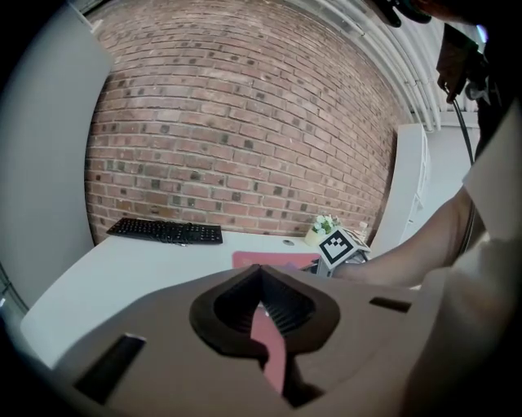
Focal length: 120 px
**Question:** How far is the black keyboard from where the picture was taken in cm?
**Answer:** 39 cm

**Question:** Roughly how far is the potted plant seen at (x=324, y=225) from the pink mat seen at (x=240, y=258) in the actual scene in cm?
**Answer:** 40 cm

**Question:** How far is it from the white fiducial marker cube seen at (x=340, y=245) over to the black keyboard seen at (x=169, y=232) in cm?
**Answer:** 52 cm

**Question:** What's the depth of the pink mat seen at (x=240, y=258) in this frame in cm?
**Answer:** 39 cm

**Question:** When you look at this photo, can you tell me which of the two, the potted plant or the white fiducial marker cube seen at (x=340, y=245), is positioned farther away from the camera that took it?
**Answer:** The potted plant

